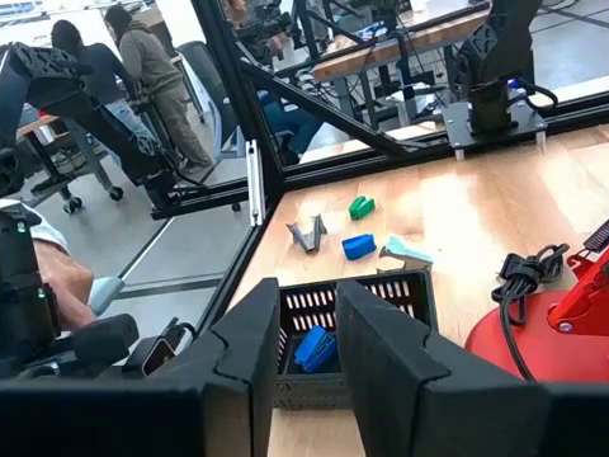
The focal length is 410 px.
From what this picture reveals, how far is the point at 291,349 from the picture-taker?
1.289 ft

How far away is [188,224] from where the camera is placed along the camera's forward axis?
290.6cm

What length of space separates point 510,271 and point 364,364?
300 millimetres

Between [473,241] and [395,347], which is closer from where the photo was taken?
[395,347]

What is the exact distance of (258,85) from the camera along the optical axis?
2.186ft

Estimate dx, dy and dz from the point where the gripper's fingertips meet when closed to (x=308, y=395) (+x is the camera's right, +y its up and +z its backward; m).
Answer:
(0.001, -0.107, -0.202)

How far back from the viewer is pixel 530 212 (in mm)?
474

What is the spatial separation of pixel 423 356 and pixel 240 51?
652 millimetres

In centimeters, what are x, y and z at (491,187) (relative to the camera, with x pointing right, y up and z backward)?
(23.7, 5.3, -54.3)

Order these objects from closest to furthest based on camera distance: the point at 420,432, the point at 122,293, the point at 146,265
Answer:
the point at 420,432 < the point at 122,293 < the point at 146,265

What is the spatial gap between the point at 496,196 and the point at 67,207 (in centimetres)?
423.2

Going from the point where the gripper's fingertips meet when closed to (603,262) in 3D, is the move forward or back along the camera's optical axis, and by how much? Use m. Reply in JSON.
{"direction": "forward", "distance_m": 0.123}

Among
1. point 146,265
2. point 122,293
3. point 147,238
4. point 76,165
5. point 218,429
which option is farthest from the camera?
point 76,165

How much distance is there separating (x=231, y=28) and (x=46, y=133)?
356.6 cm

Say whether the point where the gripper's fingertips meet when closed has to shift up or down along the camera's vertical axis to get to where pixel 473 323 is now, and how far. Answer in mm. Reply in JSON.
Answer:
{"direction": "down", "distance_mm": 62}

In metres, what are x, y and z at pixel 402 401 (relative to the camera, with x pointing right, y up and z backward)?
(0.016, -0.028, -0.069)

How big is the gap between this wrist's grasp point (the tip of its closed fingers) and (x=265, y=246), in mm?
493

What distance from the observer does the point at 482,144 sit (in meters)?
0.62

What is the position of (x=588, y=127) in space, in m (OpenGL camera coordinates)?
(0.391, 0.140, -0.599)

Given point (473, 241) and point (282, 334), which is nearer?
point (282, 334)

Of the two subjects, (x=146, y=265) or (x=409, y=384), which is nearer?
(x=409, y=384)

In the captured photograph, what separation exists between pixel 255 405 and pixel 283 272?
1.505 feet

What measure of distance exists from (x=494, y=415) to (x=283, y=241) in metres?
0.55

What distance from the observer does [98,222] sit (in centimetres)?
356.7

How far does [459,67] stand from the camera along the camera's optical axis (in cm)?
61.7

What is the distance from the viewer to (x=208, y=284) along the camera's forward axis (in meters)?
2.10

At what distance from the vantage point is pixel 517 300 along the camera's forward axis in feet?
1.04
